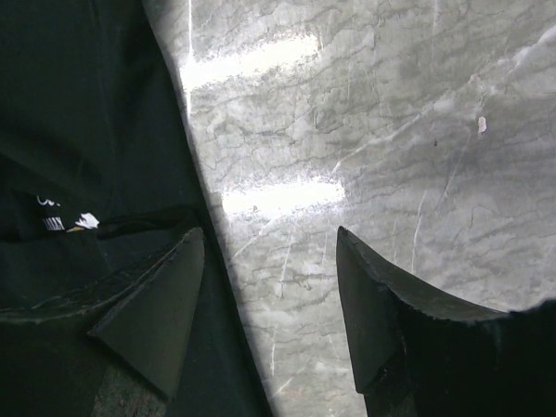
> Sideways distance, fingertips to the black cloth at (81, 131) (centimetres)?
12.1 left
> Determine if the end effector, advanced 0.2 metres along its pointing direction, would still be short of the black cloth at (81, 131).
no
